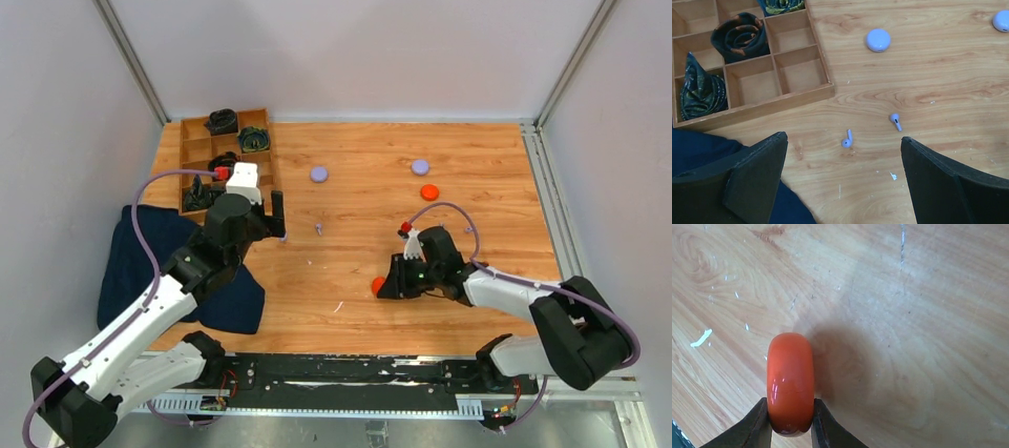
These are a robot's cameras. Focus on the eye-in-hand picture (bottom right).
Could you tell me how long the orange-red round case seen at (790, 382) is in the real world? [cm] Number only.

4.5

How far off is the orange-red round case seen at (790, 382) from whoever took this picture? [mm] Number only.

112

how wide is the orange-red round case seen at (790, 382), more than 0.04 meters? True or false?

false

